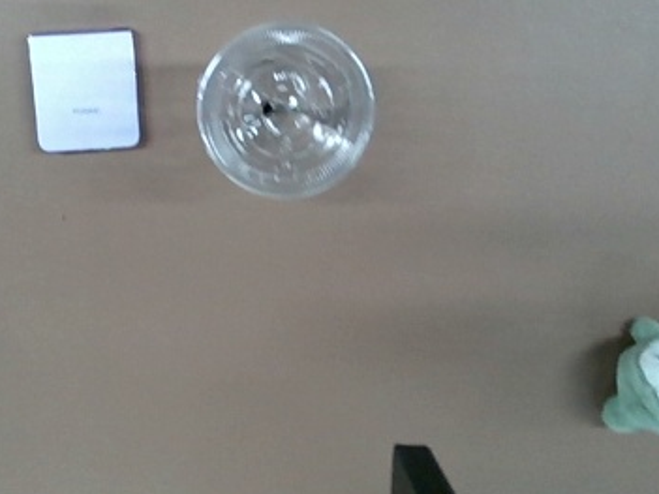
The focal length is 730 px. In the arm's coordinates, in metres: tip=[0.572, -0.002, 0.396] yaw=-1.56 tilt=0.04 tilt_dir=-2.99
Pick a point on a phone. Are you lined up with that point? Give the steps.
Phone: pixel (85, 92)
Where the gripper would land: (211, 197)
Offset right in the image ~ -0.091 m
Offset up in the image ~ 0.081 m
Image right, in the arm's axes = (cos(yaw), sin(yaw)) = (cos(-1.56), sin(-1.56)) = (0.011, -1.000)
Image up, in the arm's axes = (-sin(yaw), cos(yaw)) = (1.000, 0.011)
Move = offset right * image right + offset up * image up = -0.091 * (0.011, -1.000) + 0.081 * (1.000, 0.011) = (0.080, 0.092) m
New position = tip + move = (0.572, -0.002) + (0.080, 0.092) = (0.652, 0.090) m
Distance to move = sqrt(0.080**2 + 0.092**2) = 0.122 m
Lined up (within 0.02 m)? 0.122 >= 0.02, so no
